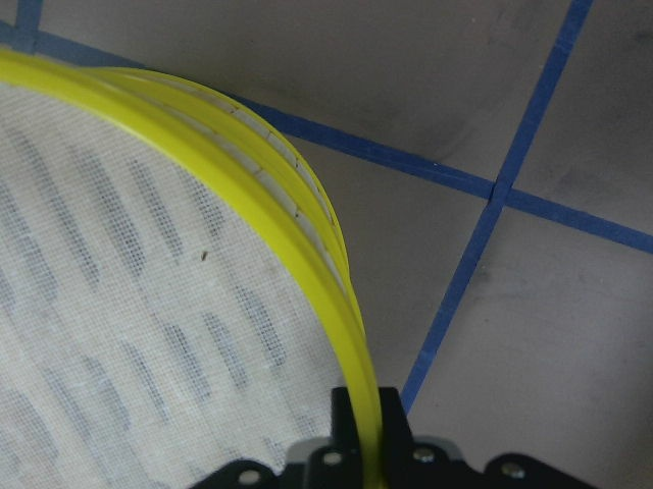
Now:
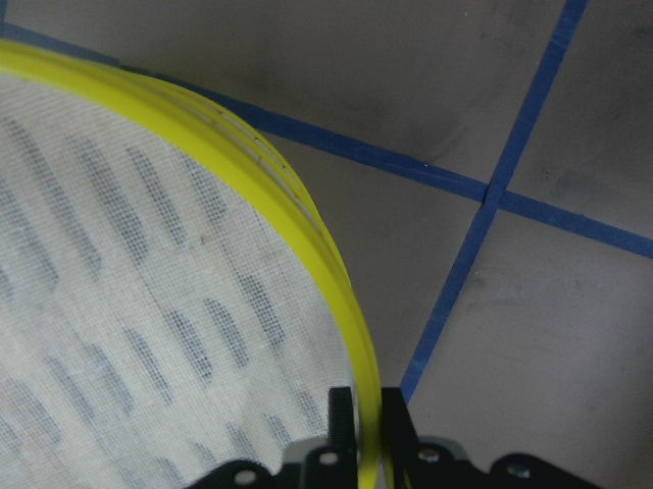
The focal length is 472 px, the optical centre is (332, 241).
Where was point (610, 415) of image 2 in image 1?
[613, 406]
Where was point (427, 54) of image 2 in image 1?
[436, 58]
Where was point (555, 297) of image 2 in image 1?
[559, 291]
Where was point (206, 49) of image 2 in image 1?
[227, 54]
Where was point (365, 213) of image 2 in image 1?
[377, 210]
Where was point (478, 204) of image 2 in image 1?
[484, 201]
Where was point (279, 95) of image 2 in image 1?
[295, 97]
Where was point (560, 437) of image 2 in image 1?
[564, 427]
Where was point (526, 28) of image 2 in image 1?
[531, 33]
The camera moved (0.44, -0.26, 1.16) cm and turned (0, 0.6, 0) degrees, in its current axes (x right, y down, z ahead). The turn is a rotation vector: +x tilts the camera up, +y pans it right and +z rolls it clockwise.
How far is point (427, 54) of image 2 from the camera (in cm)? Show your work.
Same point in image 1: (436, 58)
Lens distortion: small
Corrected for the turn = (436, 58) rotated by (0, -0.6, 0) degrees = (431, 58)
Shift in x = 431 - 427 = 4 px, too small to triangulate
Depth: about 21.7 cm
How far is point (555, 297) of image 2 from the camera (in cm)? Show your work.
Same point in image 1: (559, 291)
Lens distortion: small
Corrected for the turn = (559, 291) rotated by (0, -0.6, 0) degrees = (553, 291)
Shift in y = 291 - 297 = -6 px, too small to triangulate
Depth: about 26.2 cm
